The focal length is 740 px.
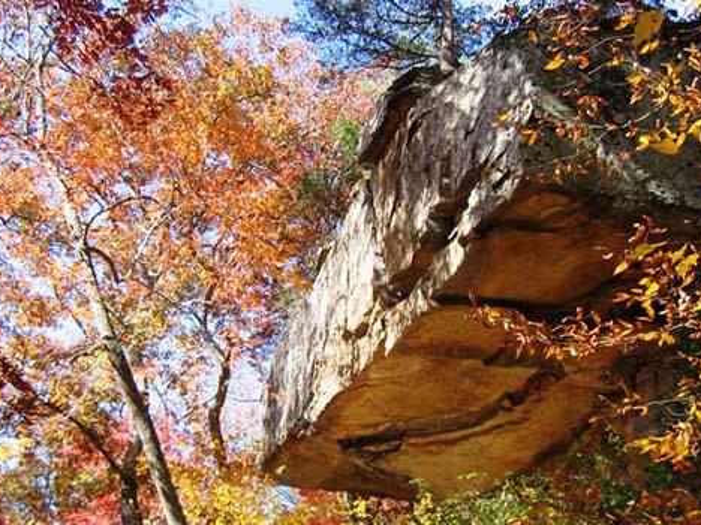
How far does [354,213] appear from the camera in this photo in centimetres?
737

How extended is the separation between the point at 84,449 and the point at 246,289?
5080 mm

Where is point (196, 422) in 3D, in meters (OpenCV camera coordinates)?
(-2.79, 2.91, 13.26)

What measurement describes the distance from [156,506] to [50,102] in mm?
8067

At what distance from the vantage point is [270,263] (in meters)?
12.3

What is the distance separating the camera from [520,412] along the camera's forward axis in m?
7.35

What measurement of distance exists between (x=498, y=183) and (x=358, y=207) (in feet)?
8.31

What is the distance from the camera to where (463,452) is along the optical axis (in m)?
7.93

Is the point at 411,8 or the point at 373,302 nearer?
the point at 373,302

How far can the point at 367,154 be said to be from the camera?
6.90 m

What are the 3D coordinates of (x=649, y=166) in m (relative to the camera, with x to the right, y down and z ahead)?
(1.94, -0.62, 4.86)

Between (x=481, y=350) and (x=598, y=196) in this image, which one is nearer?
(x=598, y=196)

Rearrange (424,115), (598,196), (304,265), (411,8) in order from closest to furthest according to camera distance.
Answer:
(598,196) → (424,115) → (411,8) → (304,265)

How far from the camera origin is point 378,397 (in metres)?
7.28

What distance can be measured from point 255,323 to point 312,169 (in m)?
3.20

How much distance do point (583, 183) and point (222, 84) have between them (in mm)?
9380

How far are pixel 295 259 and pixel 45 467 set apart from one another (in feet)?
27.4

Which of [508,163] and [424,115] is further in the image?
[424,115]

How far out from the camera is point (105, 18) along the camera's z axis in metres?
5.69

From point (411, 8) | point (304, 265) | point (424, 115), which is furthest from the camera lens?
point (304, 265)

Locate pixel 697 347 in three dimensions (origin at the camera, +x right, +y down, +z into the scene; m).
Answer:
(2.82, 0.69, 6.11)

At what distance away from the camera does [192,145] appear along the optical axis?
11483mm

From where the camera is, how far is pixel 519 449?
7848 millimetres
